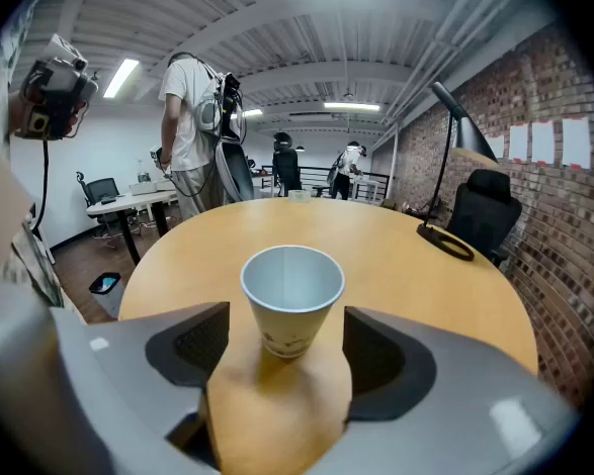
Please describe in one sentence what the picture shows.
A gripper reaches toward a white paper cup on a round wooden table, with a black desk lamp, office chairs, a brick wall and people wearing backpack-like equipment in the room beyond.
In this picture, how far from the camera is pixel <341, 262>?
About 272 mm.
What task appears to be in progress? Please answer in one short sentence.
The gripper appears to be about to grasp the paper cup on the table.
Tell me if pixel <395, 284> is nearer to the camera than 140 mm. Yes or no?
No.
Between the white paper cup located at <290, 299> and pixel <356, 105>, what's closest to the camera?
The white paper cup located at <290, 299>.
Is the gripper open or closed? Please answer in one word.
Open
how far away is pixel <261, 124> from the camera in this shot
About 4373 mm.
